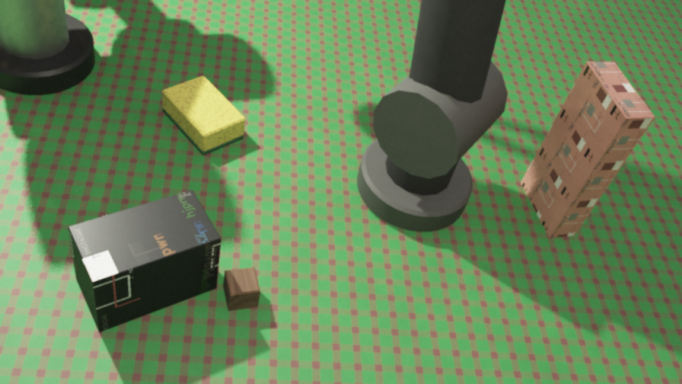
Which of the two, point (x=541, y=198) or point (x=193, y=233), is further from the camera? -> Point (x=541, y=198) is further away.
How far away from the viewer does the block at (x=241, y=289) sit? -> Roughly 0.69 m.
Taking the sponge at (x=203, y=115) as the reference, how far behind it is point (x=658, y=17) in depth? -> It's 0.42 m farther away.
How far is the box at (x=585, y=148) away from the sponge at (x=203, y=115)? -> ~0.43 m
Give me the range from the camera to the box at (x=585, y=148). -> Around 0.77 m.
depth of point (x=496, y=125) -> 0.97 m or so.
